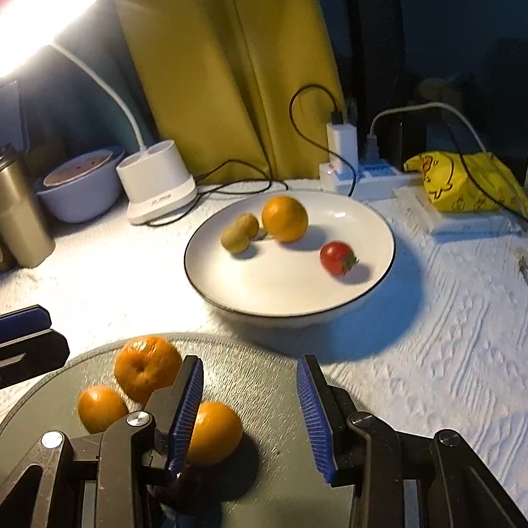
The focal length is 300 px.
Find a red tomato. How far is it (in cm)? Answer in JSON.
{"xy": [338, 259], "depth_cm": 21.9}
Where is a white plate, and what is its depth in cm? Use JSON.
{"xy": [276, 283], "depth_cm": 24.3}
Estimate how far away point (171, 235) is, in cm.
33.7
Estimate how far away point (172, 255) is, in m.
0.307
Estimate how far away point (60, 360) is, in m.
0.116
